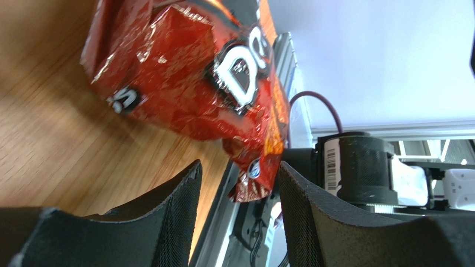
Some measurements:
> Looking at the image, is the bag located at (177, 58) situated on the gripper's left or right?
left
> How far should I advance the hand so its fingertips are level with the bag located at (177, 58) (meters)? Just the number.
0.010
